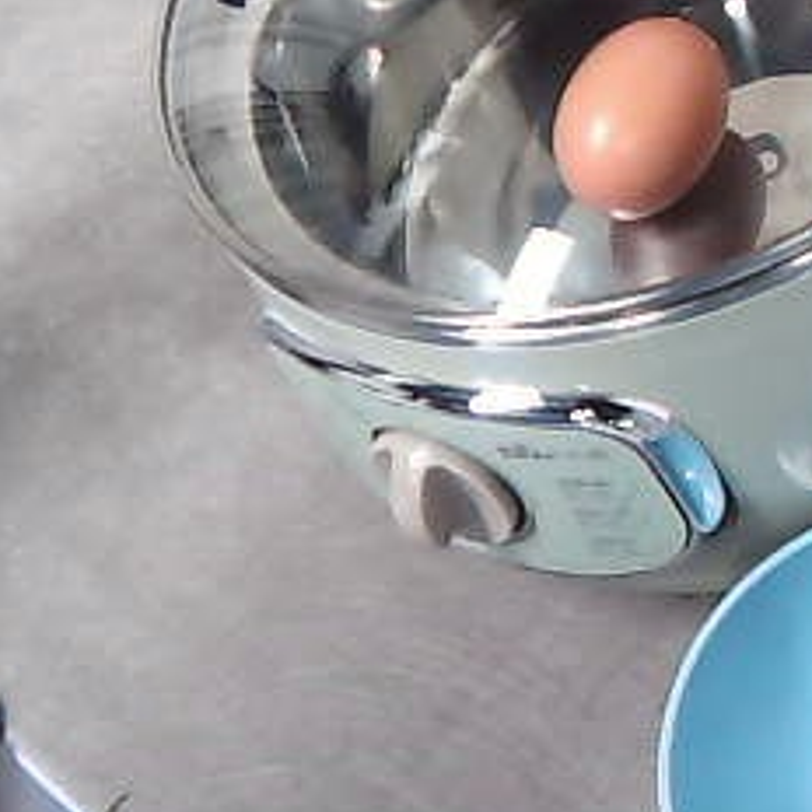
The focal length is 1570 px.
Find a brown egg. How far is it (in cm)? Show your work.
Pixel: (645, 99)
Opposite edges: (596, 208), (689, 23)
Span in the image = √((689 - 596)² + (208 - 23)²) = 207 px
Real span ≈ 5.4 cm
Distance = focal length · real span / span in the image = 1570 · 5.4 / 207 = 41.0 cm
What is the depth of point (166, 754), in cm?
45.7
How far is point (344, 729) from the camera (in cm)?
44.1
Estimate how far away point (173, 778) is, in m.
0.452
